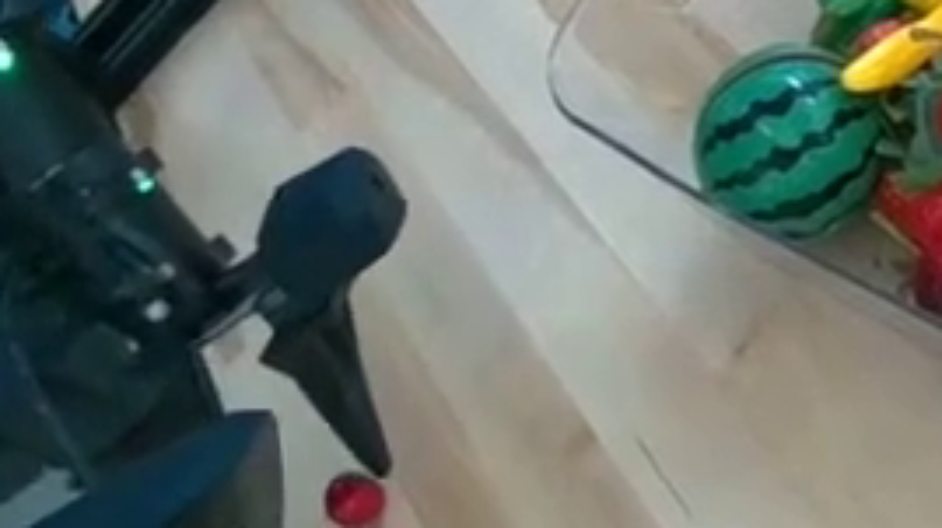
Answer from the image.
Q1. How wide should I open the fingers to get around the striped melon in cm? Leave out the unit.
A1. 5.9

